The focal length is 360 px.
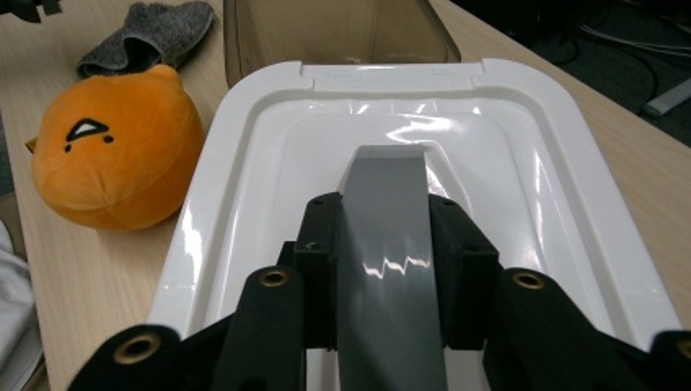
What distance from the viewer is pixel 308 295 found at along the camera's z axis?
0.237 ft

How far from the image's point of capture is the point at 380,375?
6.9cm

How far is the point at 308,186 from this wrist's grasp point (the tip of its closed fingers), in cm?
4.0

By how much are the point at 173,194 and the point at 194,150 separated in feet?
0.128

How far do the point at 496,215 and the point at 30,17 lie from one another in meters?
0.404

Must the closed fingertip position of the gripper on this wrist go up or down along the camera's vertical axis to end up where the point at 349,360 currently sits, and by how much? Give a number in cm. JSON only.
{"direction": "down", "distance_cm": 2.6}

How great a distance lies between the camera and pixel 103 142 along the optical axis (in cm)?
24.1

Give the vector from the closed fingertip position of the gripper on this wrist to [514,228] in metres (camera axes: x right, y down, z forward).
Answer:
(0.051, 0.005, 0.014)

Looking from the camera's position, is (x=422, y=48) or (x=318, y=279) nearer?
(x=318, y=279)

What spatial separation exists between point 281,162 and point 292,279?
3.66 inches

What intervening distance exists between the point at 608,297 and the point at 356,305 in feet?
0.240

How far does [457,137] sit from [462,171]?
0.069 feet

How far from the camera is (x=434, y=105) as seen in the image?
0.169 m

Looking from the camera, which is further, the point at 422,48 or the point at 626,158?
the point at 626,158

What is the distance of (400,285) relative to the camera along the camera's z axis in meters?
0.078

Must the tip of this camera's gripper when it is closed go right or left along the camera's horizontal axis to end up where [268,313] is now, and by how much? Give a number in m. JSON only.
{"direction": "left", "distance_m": 0.022}

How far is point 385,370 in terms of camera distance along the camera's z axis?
7.0 cm

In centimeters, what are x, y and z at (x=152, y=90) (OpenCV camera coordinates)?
(-15.5, -8.4, 28.2)

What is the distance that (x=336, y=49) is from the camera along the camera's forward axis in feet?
1.443

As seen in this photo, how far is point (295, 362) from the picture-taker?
49 mm

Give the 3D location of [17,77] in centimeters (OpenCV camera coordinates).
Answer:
(-40.1, -14.5, 43.1)

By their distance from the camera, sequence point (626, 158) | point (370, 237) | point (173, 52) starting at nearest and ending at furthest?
point (370, 237) < point (626, 158) < point (173, 52)

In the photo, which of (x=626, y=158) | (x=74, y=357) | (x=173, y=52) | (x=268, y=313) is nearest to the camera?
(x=268, y=313)

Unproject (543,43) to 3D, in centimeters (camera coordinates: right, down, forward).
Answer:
(93.5, -72.0, 166.0)

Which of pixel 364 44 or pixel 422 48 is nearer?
pixel 422 48

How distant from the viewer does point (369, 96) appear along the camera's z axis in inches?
6.79
